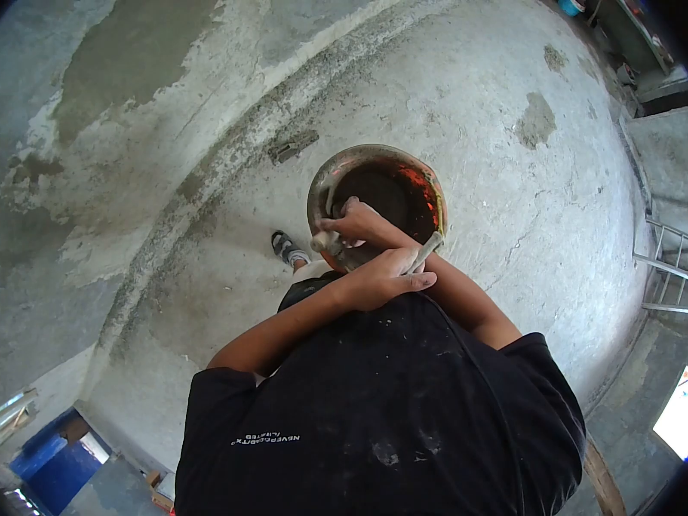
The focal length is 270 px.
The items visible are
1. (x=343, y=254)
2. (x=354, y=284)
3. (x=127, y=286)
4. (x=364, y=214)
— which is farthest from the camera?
(x=127, y=286)

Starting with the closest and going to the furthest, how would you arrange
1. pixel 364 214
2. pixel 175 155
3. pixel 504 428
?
pixel 504 428, pixel 364 214, pixel 175 155

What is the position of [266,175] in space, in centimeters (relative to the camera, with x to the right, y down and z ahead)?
(-42.4, -45.5, 137.0)

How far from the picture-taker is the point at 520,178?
1.330m

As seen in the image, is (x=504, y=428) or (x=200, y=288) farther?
(x=200, y=288)

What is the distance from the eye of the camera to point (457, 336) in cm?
28.7

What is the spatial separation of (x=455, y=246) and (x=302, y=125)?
1.081 metres

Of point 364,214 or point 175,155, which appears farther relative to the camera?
point 175,155

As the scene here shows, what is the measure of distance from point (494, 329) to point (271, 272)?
4.193 feet

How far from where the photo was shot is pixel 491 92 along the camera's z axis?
1.235m

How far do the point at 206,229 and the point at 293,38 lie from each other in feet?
3.785

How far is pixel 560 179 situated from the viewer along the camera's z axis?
130.1 centimetres

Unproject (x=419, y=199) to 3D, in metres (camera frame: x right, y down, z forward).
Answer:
(0.185, -0.142, 0.617)

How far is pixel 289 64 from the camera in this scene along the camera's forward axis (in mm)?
1101

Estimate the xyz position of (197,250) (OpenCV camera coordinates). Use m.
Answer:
(-0.873, -0.049, 1.416)

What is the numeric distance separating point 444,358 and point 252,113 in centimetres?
144.3

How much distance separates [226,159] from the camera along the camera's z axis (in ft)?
4.215

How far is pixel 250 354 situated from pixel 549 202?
6.161ft

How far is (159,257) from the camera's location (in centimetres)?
137.8

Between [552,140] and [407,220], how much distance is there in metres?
1.572

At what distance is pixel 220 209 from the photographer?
1387 mm

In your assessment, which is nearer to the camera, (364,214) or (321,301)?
(321,301)

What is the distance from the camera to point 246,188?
1379mm
